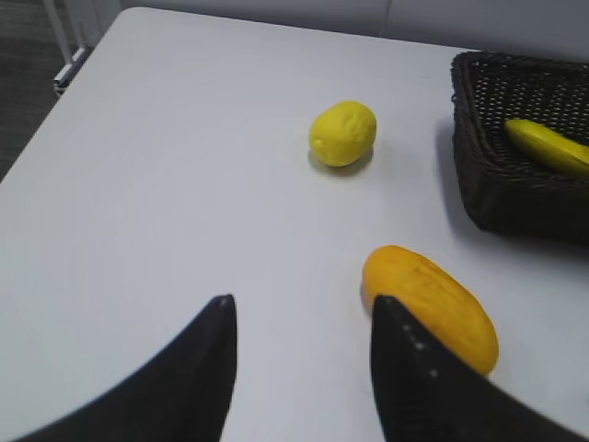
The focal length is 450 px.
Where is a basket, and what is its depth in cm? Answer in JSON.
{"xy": [511, 193], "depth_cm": 37.8}
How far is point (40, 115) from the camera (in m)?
1.53
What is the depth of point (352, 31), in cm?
71.6
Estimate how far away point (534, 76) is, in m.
0.48
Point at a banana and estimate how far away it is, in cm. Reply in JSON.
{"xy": [549, 147], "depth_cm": 46.3}
